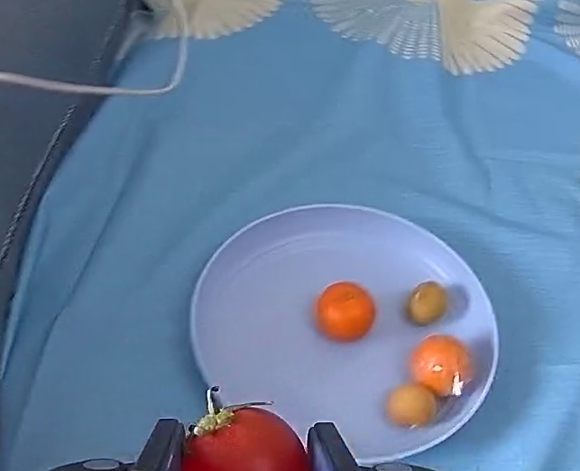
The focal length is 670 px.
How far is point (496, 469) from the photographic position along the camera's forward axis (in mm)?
374

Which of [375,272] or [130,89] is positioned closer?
[375,272]

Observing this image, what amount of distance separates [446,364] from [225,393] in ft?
0.434

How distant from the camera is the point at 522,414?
1.300 ft

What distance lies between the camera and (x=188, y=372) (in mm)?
411

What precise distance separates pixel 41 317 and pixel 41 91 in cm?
16.6

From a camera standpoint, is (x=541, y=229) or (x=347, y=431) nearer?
(x=347, y=431)

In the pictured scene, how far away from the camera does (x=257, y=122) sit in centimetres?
57.3

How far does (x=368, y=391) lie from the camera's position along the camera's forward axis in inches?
15.92

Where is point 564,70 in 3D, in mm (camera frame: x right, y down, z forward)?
(287, -174, 649)

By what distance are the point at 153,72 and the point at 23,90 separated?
192 millimetres

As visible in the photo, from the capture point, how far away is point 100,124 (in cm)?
54.5

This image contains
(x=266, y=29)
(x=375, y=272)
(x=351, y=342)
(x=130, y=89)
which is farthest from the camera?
(x=266, y=29)

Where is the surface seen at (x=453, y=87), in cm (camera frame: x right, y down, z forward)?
(15.6, -14.2, 62.0)

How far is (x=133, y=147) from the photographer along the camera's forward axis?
0.542m

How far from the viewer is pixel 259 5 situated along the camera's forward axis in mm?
703

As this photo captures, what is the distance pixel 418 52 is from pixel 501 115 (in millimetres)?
106
